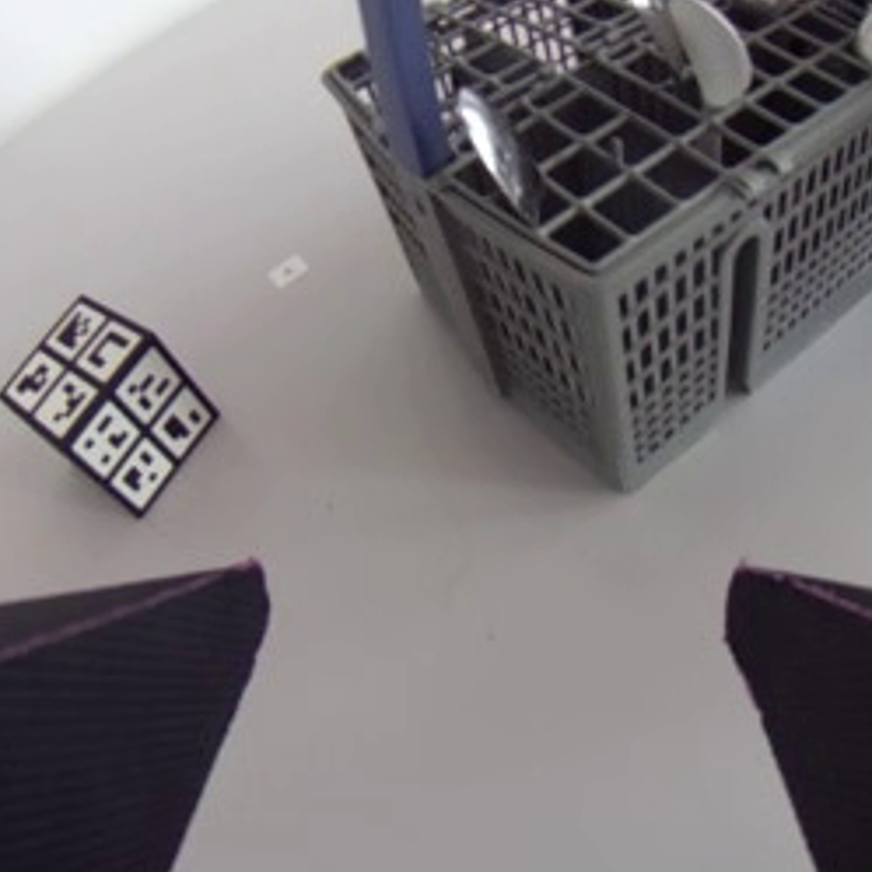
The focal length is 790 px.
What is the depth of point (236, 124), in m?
0.474
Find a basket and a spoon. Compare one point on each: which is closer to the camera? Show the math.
Basket: at (730, 218), depth ~ 20.2 cm
Spoon: at (499, 148), depth ~ 18.0 cm
Comparison: 18.0 < 20.2
Answer: spoon
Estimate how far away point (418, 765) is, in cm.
23.8
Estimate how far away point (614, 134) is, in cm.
21.1
